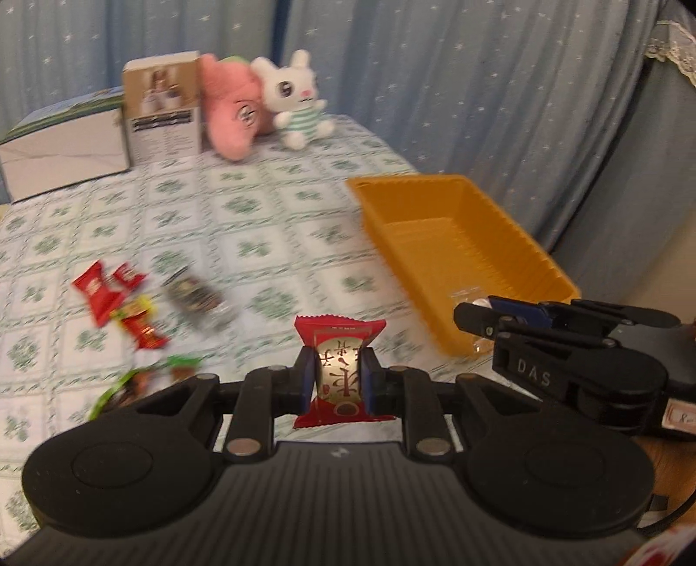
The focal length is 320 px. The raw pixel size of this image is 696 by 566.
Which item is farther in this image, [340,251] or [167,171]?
[167,171]

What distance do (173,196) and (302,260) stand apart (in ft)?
0.761

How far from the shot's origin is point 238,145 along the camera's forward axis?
1.615ft

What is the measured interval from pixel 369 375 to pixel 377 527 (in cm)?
6.6

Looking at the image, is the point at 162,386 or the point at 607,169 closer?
the point at 162,386

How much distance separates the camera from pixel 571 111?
0.791 metres

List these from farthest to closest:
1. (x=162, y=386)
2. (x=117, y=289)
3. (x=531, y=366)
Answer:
(x=117, y=289) → (x=162, y=386) → (x=531, y=366)

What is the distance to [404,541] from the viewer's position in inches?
1.44

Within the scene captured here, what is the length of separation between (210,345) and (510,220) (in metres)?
0.406

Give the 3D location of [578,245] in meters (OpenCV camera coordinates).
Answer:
(0.927, -0.114, 1.009)

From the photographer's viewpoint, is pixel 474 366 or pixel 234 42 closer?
pixel 474 366

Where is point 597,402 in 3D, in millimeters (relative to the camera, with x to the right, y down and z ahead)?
(94, 47, 84)

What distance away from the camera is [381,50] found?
704mm

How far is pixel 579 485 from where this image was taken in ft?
0.126

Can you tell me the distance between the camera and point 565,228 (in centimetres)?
111.6

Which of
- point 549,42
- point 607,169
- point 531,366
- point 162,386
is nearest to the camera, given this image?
point 531,366

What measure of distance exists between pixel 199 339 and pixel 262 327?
63 mm

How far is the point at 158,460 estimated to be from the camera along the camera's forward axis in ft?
0.164

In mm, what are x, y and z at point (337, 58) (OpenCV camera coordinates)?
(-3, -516, 654)

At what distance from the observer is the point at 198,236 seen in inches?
14.97

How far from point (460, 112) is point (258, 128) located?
0.608 metres

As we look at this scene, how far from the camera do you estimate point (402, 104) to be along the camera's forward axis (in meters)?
0.826

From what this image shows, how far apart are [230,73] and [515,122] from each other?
91.5cm
